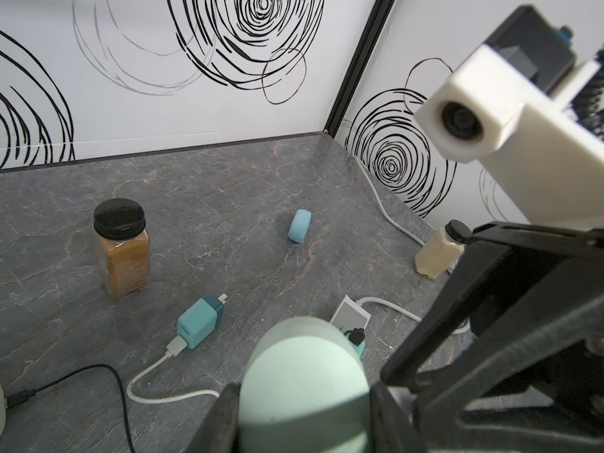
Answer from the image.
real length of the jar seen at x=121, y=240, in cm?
10.6cm.

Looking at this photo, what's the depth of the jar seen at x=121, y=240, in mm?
283mm.

